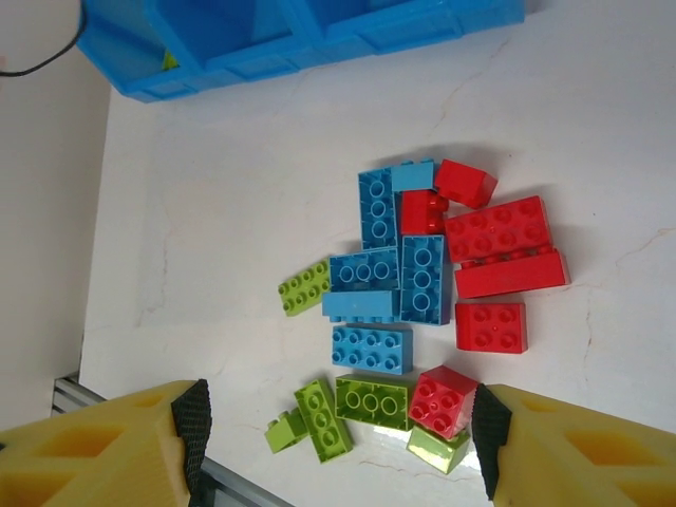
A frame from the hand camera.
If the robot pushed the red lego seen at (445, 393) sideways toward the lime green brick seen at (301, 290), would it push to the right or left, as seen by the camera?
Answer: left
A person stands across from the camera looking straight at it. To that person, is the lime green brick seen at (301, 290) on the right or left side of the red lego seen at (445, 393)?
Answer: right
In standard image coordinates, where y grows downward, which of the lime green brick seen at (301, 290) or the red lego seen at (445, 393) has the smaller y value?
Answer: the lime green brick
